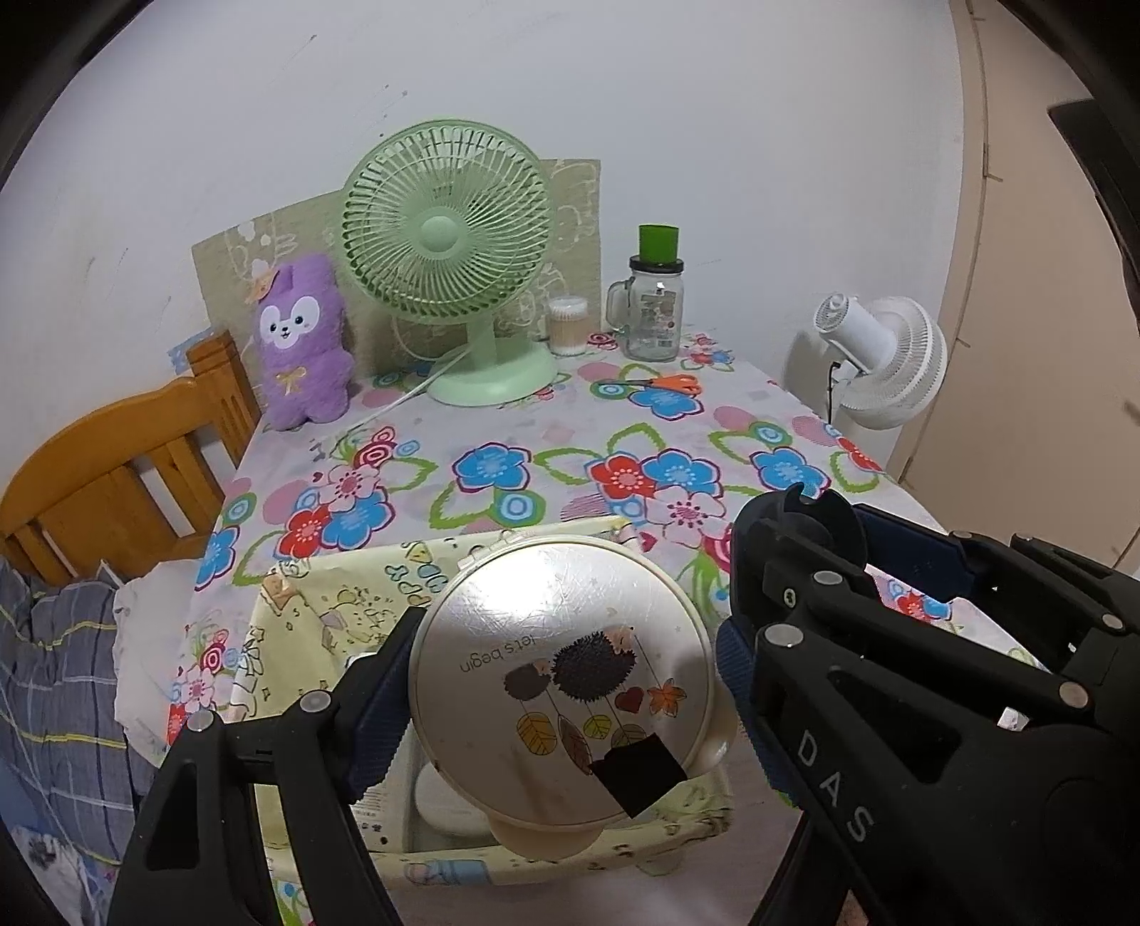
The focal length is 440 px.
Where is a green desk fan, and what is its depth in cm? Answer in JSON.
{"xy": [448, 249], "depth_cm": 33.7}
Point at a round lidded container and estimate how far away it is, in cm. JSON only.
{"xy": [562, 676], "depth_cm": 9.4}
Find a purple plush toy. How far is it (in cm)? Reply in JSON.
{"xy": [303, 342], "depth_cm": 43.2}
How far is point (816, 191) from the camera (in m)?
0.59
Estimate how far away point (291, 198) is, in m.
0.38
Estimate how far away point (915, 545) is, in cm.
10.3
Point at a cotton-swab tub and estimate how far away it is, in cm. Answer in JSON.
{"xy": [568, 325], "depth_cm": 57.0}
